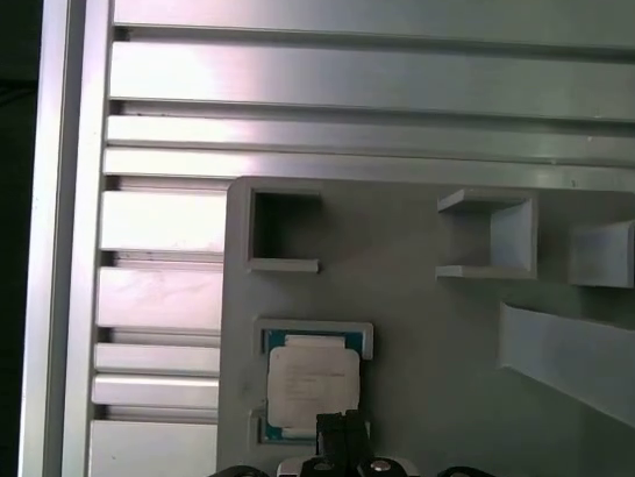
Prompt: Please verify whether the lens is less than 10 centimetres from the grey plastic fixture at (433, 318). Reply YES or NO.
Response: NO

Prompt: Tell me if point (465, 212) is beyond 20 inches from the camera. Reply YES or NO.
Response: NO

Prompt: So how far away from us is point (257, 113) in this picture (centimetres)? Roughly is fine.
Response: About 25 centimetres

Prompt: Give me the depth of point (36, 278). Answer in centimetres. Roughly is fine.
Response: About 24 centimetres

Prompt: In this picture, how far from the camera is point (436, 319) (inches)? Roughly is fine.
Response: About 9 inches

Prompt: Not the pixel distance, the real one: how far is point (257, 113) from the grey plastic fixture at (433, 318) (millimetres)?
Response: About 141 millimetres

